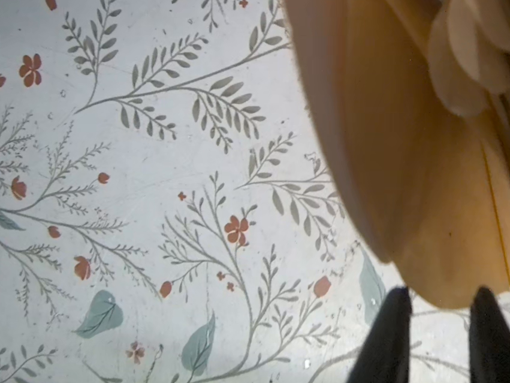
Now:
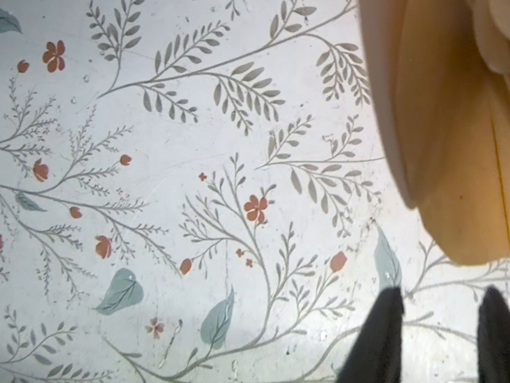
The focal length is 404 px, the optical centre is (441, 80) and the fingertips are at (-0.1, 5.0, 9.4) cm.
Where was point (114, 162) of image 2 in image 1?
[92, 180]
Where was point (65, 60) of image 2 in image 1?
[41, 74]
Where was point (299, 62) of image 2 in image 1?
[280, 76]
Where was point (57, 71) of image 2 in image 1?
[33, 85]
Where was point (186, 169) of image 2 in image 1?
[165, 188]
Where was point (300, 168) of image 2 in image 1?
[282, 188]
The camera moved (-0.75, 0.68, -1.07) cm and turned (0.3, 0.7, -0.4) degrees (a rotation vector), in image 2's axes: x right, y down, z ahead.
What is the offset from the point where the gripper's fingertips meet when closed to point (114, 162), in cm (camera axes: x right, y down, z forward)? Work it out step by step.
Match in image 1: (92, 180)
Lens distortion: small
With the camera's turn undone = (92, 180) rotated by (-0.3, -0.7, 0.4) degrees = (82, 181)
Parallax in x = 82 − 114 = -32 px
Pixels from centre = 82 − 441 = -359 px
Depth = (focal length × move right − pixels from centre × move ahead) ÷ parallax = (404 × (-0.75) − (-359) × (-1.07)) ÷ (-32) = (-303 − 384.13) ÷ (-32) = -687.13 ÷ (-32) = 21.5 cm
Right of the camera ≈ -17.4 cm
Down from the camera ≈ 4.1 cm
From the fingertips = (right, down, depth) − fingertips = (-17.4, 4.1, 21.5) − (-0.1, 5.0, 9.4) = (-17.3, -0.9, 12.1) cm
Between the fingers? no
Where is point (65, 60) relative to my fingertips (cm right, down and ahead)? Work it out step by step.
Match in image 1: (41, 74)
Lens distortion: small
With the camera's turn undone = (41, 74) rotated by (-0.3, -0.7, 0.4) degrees = (31, 73)
Parallax in x = 31 − 65 = -34 px
Pixels from centre = 31 − 441 = -410 px
Depth = (focal length × move right − pixels from centre × move ahead) ÷ parallax = (404 × (-0.75) − (-410) × (-1.07)) ÷ (-34) = (-303 − 438.7) ÷ (-34) = -741.7 ÷ (-34) = 21.8 cm
Right of the camera = (x − centre x) × depth ÷ focal length = (65 − 441) × 21.8 ÷ 404 = -20.3 cm
Down from the camera = (y − centre y) × depth ÷ focal length = (60 − 80) × 21.8 ÷ 404 = -1.1 cm
From the fingertips = (right, down, depth) − fingertips = (-20.3, -1.1, 21.8) − (-0.1, 5.0, 9.4) = (-20.2, -6.1, 12.4) cm
Between the fingers? no
